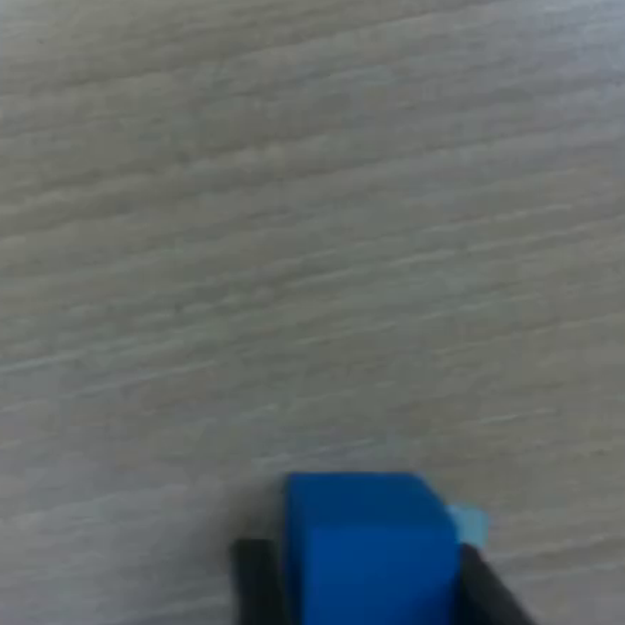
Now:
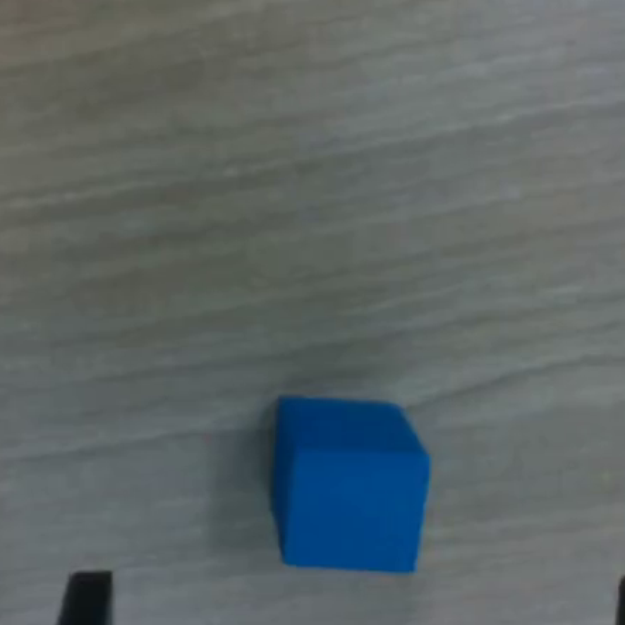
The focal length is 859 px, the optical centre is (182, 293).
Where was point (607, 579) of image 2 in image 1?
out of view
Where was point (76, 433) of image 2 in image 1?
out of view
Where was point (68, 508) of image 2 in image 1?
out of view
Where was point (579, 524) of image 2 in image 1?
out of view
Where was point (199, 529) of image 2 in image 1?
out of view
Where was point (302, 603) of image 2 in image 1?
out of view
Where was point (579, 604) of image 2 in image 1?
out of view
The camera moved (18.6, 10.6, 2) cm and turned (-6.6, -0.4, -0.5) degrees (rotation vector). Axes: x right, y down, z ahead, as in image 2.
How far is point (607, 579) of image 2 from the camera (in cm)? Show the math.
Same point in image 1: out of view, so can't triangulate
Depth ~ 19.9 cm
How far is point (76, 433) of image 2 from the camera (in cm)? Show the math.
Same point in image 1: out of view, so can't triangulate
Depth ~ 18.7 cm
